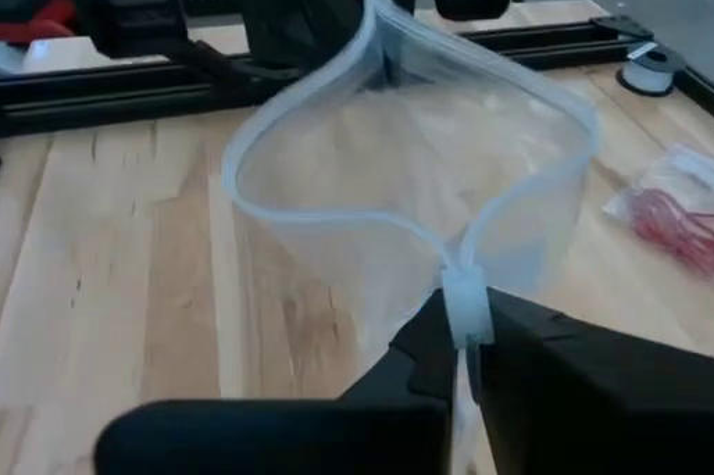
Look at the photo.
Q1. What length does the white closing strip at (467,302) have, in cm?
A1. Probably 1.6 cm.

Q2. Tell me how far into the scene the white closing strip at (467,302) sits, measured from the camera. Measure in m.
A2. Roughly 0.092 m.

